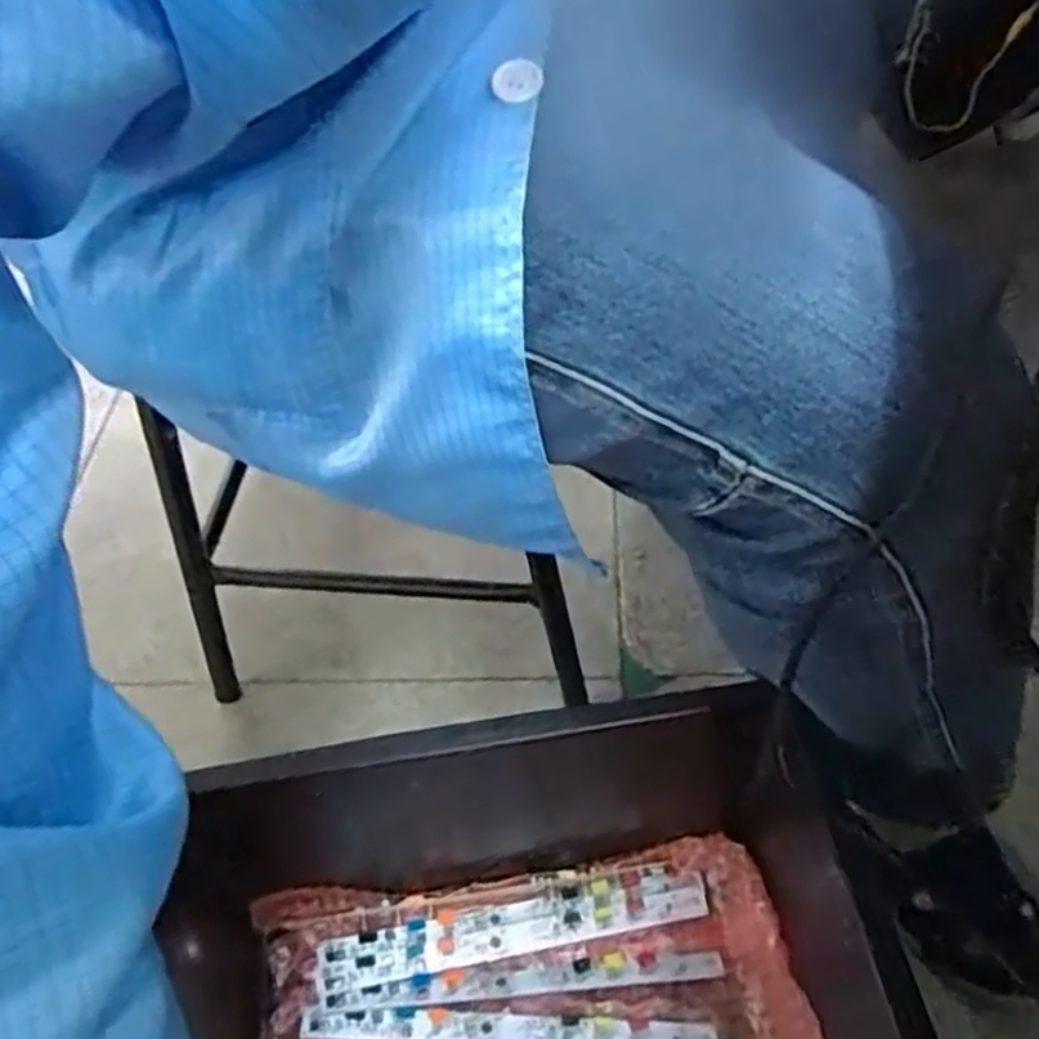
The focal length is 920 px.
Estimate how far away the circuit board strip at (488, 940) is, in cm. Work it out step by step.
Edges: (316, 962), (704, 880)
Actual size ≈ 29.5 cm
Size in the image = sqrt((704 - 316)^2 + (962 - 880)^2) = 397 px
Depth = focal length * actual size / size in the image = 920 * 29.5 / 397 = 68.4 cm
